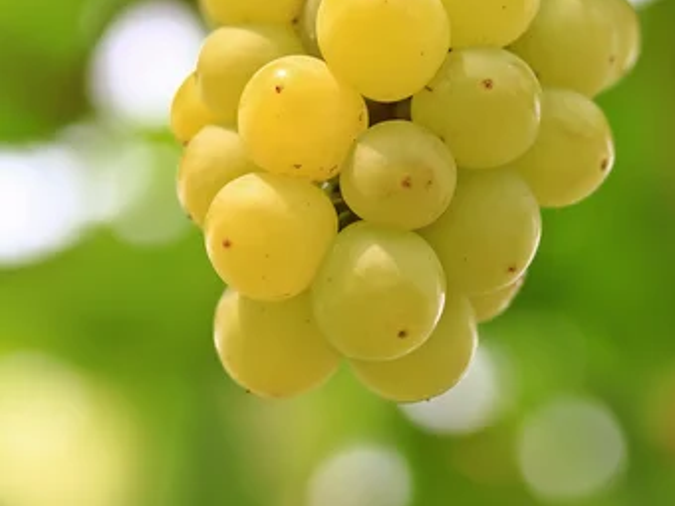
Measure the width of the yellow-green grape near (378, 292) from the image. Measure in millimetres. 19mm
How far from the camera would you say the yellow-green grape near (378, 292) is, in millimetres? 306mm
